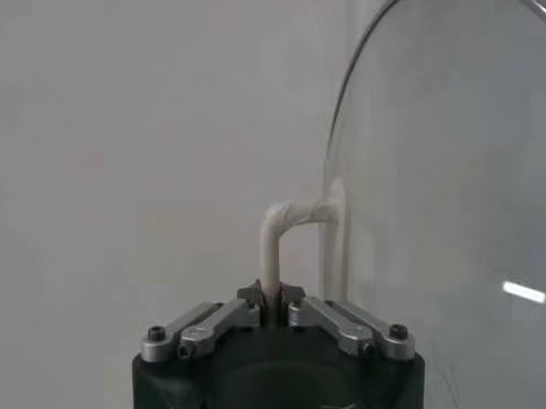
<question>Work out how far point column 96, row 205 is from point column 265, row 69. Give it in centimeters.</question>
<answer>34.0 cm</answer>
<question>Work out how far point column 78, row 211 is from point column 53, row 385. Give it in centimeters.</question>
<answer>28.7 cm</answer>
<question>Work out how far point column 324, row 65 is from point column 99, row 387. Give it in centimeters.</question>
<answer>63.0 cm</answer>
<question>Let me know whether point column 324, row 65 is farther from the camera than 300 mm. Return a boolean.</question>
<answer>true</answer>
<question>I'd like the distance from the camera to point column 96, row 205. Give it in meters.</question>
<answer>0.561 m</answer>
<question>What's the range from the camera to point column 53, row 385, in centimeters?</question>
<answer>56.6 cm</answer>
